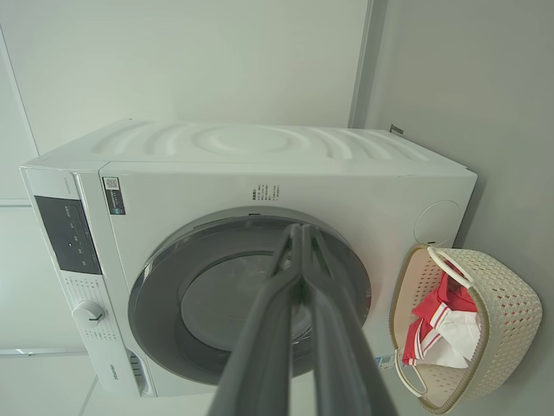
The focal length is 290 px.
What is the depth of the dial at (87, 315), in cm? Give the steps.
True size ≈ 4.3 cm
Edges: (77, 305), (96, 324)
Size in pixels = sqrt((96 - 77)^2 + (324 - 305)^2) = 27 px
Depth = focal length * true size / size in pixels = 290 * 4.3 / 27 = 46.2 cm
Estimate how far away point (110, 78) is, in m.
0.760
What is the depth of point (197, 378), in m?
0.510
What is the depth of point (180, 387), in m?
0.554
